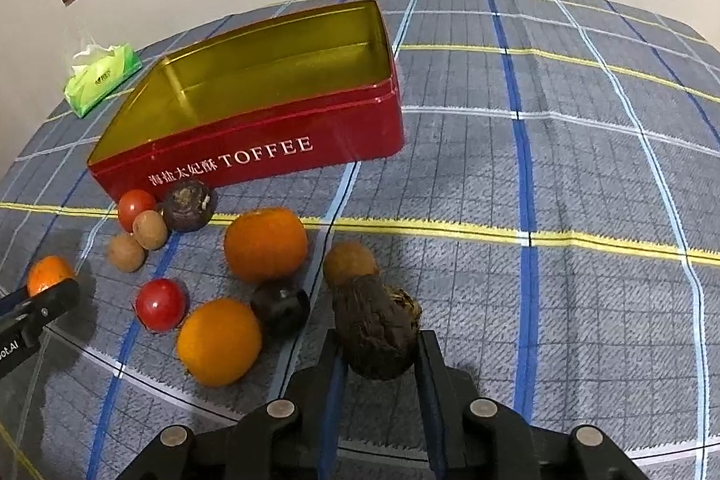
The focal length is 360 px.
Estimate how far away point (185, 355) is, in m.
0.130
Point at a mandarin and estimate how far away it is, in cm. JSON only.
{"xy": [267, 242], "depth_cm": 15.3}
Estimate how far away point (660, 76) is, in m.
0.256
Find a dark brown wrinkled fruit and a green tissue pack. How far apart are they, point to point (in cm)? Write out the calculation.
Dark brown wrinkled fruit: pixel (376, 333), depth ~ 10.7 cm
Green tissue pack: pixel (100, 69), depth ~ 37.1 cm
Offset in the image plane ~ 53.1 cm
Depth offset = 37.1 - 10.7 = 26.4 cm
Straight-line distance = sqrt(offset in the image plane**2 + depth offset**2) = sqrt(53.1**2 + 26.4**2) = 59.3 cm
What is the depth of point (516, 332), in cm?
14.7
